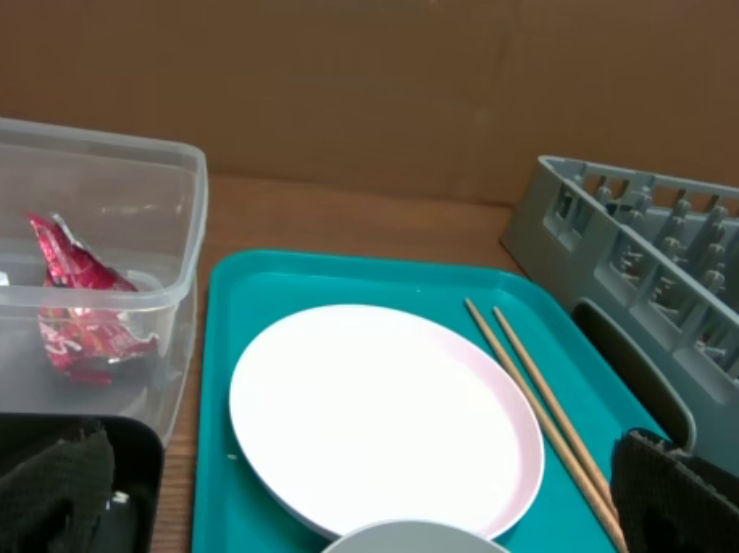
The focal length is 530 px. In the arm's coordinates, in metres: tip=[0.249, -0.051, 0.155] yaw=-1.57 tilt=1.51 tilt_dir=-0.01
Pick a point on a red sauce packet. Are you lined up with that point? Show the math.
Red sauce packet: at (96, 337)
Spot straight below the gripper: below the picture
Error right in the picture ≈ -0.098 m
Error up in the picture ≈ 0.111 m
Picture right, in the arm's axes = (cos(yaw), sin(yaw)) = (cos(-1.57), sin(-1.57)) = (0.001, -1.000)
Picture up, in the arm's axes = (-sin(yaw), cos(yaw)) = (1.000, 0.001)
Move = error right · picture right + error up · picture up = -0.098 · (0.001, -1.000) + 0.111 · (1.000, 0.001) = (0.111, 0.098) m
New position = tip + move = (0.249, -0.051) + (0.111, 0.098) = (0.360, 0.047) m
Length of the move = √(0.111² + 0.098²) = 0.148 m
Lined up (within 0.02 m)? 0.148 ≥ 0.02, so no
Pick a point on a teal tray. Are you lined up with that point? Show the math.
Teal tray: at (268, 284)
Spot straight below the gripper: below the picture
Error right in the picture ≈ -0.042 m
Error up in the picture ≈ 0.291 m
Picture right, in the arm's axes = (cos(yaw), sin(yaw)) = (cos(-1.57), sin(-1.57)) = (0.001, -1.000)
Picture up, in the arm's axes = (-sin(yaw), cos(yaw)) = (1.000, 0.001)
Move = error right · picture right + error up · picture up = -0.042 · (0.001, -1.000) + 0.291 · (1.000, 0.001) = (0.291, 0.042) m
New position = tip + move = (0.249, -0.051) + (0.291, 0.042) = (0.540, -0.009) m
Length of the move = √(0.291² + 0.042²) = 0.294 m
Lined up (within 0.02 m)? 0.294 ≥ 0.02, so no
